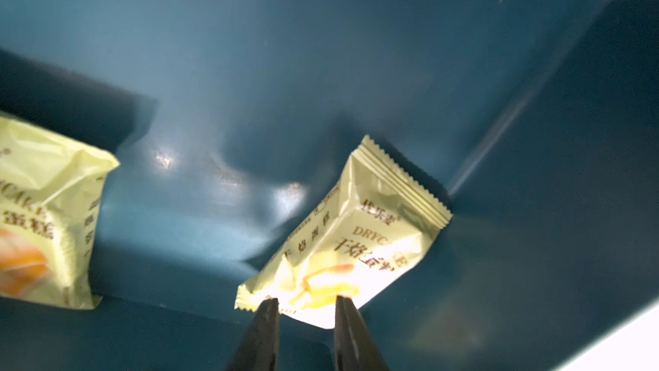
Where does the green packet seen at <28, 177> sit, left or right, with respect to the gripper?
Left
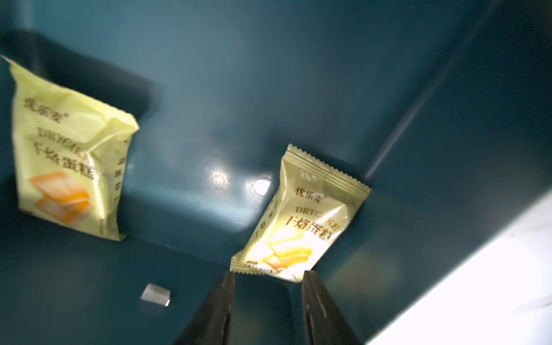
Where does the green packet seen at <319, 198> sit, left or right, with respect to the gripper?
Right
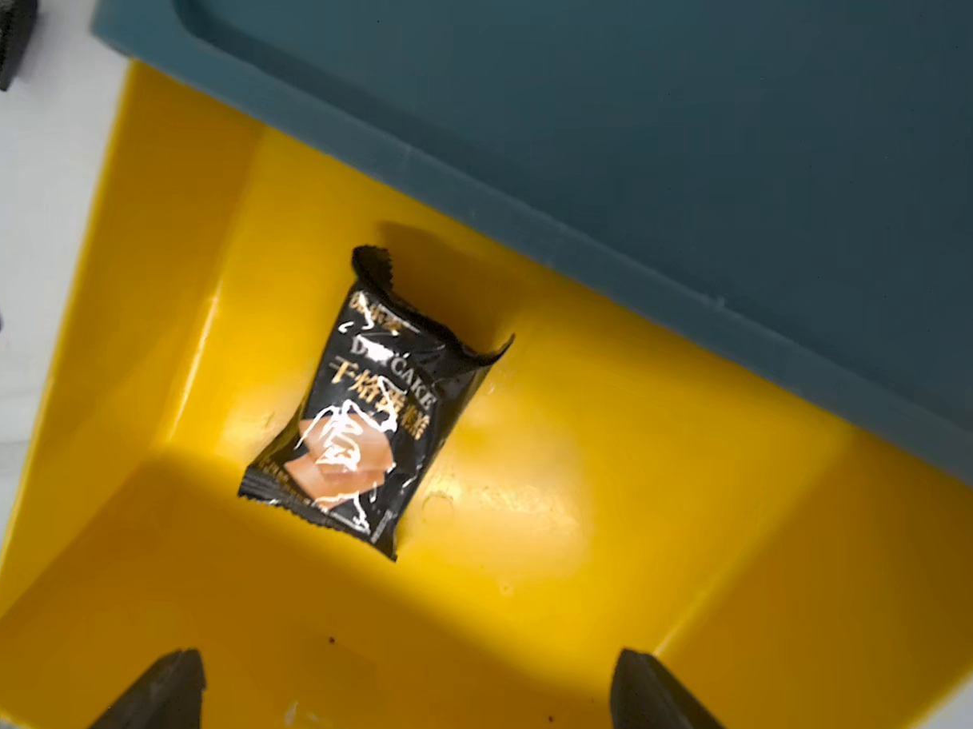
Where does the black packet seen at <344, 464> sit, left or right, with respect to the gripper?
Left
